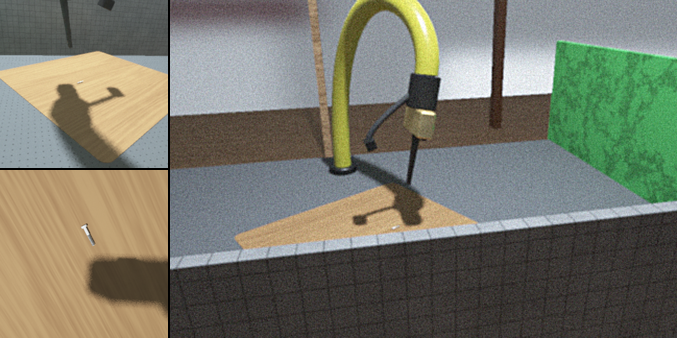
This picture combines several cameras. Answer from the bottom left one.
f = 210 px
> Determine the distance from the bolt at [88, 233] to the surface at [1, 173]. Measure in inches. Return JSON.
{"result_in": 3.8}
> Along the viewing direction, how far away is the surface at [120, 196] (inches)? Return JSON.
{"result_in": 7.6}
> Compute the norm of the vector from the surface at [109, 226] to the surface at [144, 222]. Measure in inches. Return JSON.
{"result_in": 1.3}
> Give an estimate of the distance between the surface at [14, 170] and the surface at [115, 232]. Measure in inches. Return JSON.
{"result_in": 4.3}
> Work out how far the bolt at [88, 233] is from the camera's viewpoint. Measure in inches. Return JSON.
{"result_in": 7.9}
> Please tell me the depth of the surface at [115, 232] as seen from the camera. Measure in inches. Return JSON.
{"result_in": 8.0}
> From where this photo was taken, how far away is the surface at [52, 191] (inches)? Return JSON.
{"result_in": 7.7}
